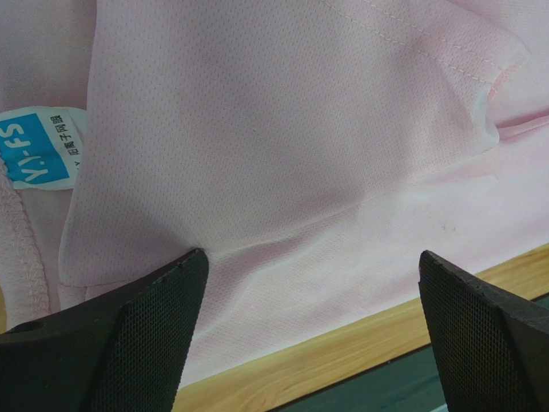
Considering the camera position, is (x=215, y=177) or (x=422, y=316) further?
(x=422, y=316)

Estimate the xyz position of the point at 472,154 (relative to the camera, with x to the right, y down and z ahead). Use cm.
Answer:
(10.0, -2.6, 17.8)

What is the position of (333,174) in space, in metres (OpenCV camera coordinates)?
(0.025, -0.013, 0.156)

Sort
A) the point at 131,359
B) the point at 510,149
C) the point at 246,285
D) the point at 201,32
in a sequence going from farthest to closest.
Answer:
1. the point at 510,149
2. the point at 246,285
3. the point at 201,32
4. the point at 131,359

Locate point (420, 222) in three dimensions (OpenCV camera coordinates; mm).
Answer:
(83, 9, 203)

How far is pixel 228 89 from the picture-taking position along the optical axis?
0.126 meters

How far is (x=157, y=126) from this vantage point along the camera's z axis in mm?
124

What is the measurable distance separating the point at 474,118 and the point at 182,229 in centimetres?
13.8

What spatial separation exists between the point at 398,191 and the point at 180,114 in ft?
0.363

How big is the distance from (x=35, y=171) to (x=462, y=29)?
162mm

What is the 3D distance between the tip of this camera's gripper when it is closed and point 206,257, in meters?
0.042

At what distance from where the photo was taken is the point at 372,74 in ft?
0.465

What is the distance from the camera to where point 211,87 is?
123mm

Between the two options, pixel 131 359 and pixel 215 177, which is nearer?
pixel 131 359

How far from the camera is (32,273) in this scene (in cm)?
13.5

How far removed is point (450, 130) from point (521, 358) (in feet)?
0.396

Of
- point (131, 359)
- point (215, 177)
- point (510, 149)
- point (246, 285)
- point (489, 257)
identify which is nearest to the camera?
point (131, 359)

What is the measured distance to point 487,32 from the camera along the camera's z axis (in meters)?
0.147

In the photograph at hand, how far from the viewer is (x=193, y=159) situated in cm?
13.4

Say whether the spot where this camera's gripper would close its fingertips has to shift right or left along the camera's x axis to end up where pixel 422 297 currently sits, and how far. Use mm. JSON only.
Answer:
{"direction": "right", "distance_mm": 41}

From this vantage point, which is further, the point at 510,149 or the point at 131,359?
the point at 510,149

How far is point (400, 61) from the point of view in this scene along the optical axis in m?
0.143

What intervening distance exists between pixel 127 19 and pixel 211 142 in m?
0.044

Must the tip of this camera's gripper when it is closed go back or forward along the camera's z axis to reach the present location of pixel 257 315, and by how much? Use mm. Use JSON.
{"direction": "forward", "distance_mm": 42}

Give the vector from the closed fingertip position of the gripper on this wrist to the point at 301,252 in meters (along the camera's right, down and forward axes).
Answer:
(-0.002, 0.002, 0.030)

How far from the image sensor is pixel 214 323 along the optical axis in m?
0.180

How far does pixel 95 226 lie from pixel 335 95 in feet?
0.322
